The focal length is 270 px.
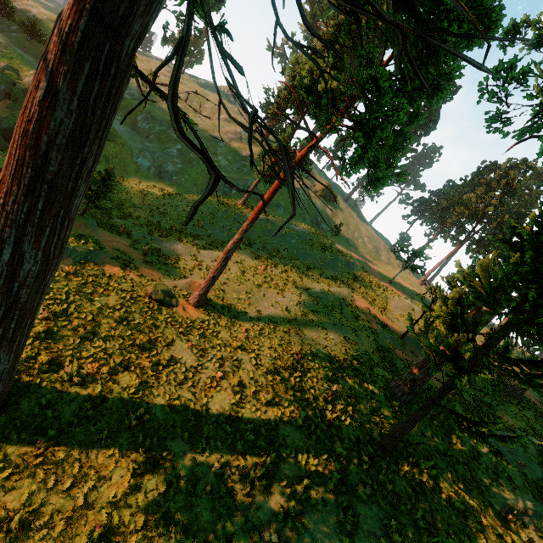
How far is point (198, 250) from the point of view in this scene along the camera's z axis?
2288cm

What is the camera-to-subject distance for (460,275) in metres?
10.3

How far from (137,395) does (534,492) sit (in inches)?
689

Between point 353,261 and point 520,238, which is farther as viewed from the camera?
point 353,261

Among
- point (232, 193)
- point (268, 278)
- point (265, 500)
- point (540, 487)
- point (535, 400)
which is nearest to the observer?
point (265, 500)

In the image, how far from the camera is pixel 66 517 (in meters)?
6.55

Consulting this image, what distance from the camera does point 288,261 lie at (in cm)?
2650

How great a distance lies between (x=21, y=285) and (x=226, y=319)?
37.4 ft

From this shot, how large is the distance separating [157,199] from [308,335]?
984 inches

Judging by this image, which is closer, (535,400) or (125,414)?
(125,414)

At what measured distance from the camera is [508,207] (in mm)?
63156

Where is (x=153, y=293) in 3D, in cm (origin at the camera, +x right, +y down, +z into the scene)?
(-642, 122, 1472)

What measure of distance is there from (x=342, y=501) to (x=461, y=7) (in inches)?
471

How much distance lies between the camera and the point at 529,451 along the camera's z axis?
1403 cm

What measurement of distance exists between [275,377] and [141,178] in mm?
33319

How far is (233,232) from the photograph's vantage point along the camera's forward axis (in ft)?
98.0

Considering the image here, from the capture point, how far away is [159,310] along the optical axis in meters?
14.5

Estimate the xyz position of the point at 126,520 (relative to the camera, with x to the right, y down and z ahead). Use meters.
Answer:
(-3.68, 6.33, 6.90)

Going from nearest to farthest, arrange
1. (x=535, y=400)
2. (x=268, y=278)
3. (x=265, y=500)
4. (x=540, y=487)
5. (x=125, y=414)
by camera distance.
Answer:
(x=265, y=500) < (x=125, y=414) < (x=540, y=487) < (x=268, y=278) < (x=535, y=400)

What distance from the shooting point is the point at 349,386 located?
13750 millimetres

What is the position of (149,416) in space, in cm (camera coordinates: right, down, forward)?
(-425, 505, 948)

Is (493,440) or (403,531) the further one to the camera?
(493,440)

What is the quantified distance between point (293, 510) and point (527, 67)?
16833mm
